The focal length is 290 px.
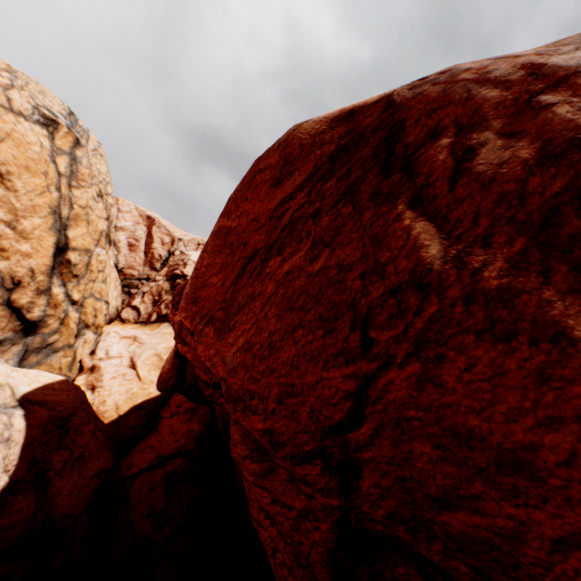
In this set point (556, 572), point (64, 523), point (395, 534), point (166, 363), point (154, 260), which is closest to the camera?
point (556, 572)

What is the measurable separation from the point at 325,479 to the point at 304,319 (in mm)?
2390

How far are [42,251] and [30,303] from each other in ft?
10.7

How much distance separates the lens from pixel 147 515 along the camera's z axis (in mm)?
16578

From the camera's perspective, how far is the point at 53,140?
1819 centimetres

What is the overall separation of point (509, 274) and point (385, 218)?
162 centimetres

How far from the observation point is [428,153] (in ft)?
13.6

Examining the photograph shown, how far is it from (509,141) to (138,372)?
24.5 m

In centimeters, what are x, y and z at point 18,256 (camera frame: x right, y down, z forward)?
(-1538, -193, 1644)

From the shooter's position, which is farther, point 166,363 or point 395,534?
point 166,363

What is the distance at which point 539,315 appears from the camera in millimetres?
2791

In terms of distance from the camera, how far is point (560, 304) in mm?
2760

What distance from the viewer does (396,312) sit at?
3.59 metres

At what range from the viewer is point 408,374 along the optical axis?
342 centimetres

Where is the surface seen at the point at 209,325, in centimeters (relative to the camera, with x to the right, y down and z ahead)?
(-182, 78, 652)

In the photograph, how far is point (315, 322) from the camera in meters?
4.16

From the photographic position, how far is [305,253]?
15.5 feet

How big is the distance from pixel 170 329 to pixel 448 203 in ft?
86.1

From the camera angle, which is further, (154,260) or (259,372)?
(154,260)

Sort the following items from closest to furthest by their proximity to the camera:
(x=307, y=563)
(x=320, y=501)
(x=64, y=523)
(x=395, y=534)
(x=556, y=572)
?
(x=556, y=572)
(x=395, y=534)
(x=320, y=501)
(x=307, y=563)
(x=64, y=523)

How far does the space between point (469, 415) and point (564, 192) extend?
266cm

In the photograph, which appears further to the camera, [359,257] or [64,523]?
[64,523]

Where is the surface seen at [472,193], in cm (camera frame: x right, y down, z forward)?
(231, -123, 368)
